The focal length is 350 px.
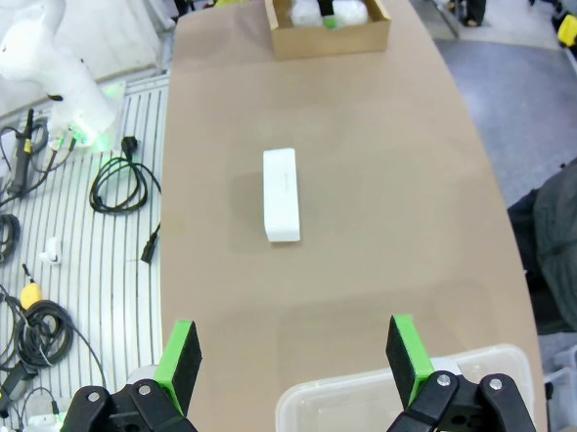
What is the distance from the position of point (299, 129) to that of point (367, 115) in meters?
0.129

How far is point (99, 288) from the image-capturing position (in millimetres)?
679

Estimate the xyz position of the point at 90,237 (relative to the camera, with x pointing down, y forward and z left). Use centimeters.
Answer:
(4.5, 72.6, 44.9)

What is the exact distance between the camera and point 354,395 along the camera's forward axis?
1.497ft

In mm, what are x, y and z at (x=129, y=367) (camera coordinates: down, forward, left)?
(297, 612, 313)

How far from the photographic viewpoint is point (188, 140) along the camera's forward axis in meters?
0.641

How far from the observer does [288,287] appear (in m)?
0.525

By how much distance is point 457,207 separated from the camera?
55.5 cm

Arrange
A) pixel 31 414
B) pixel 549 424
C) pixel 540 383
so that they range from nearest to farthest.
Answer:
pixel 540 383
pixel 31 414
pixel 549 424

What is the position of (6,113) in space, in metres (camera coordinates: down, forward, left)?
(-0.738, 1.878, 1.982)

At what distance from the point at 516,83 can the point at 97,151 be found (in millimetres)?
2287

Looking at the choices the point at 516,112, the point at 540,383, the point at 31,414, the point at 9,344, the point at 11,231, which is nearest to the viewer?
the point at 540,383

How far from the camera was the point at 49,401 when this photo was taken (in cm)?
57.5

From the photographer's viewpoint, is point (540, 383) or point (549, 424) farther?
point (549, 424)

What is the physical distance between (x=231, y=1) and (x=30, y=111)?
1.374 metres

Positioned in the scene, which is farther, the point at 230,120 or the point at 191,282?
the point at 230,120

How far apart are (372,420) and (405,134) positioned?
0.482m

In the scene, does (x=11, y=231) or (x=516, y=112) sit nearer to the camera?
(x=11, y=231)

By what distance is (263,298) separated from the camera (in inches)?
20.51

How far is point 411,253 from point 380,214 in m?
0.079

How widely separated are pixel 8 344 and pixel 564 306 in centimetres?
127.3

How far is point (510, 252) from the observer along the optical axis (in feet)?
1.701

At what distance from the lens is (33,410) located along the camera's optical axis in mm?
554
